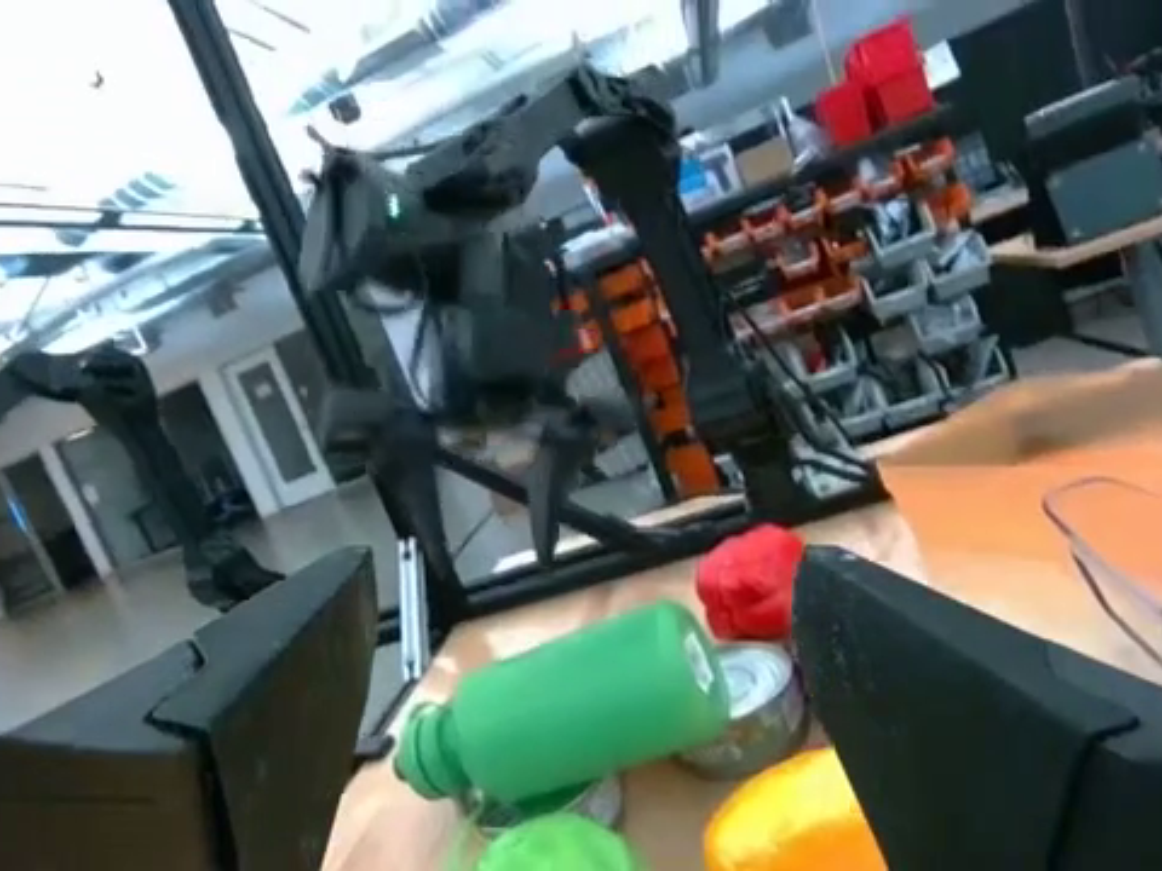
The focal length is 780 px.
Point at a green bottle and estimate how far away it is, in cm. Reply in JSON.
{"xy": [606, 700], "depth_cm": 38.3}
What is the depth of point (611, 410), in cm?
45.9
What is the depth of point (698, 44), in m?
4.20
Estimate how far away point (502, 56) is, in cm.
411.4
